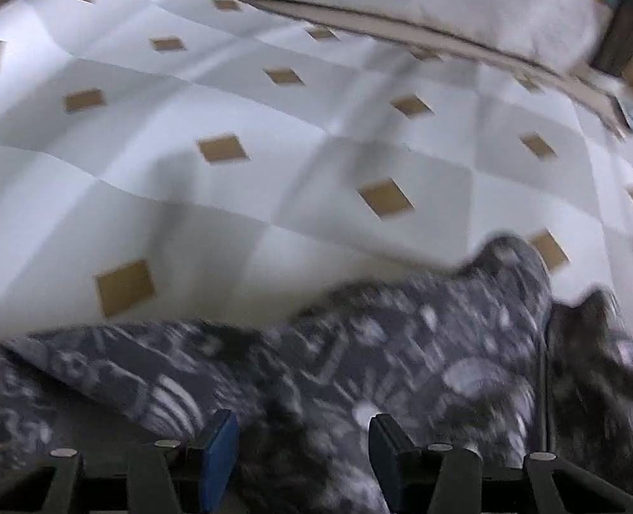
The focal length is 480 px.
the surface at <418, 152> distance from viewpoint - 0.51 m
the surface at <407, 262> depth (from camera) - 0.40 m
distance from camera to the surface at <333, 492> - 0.19 m
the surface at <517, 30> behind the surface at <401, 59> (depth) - 0.61 m
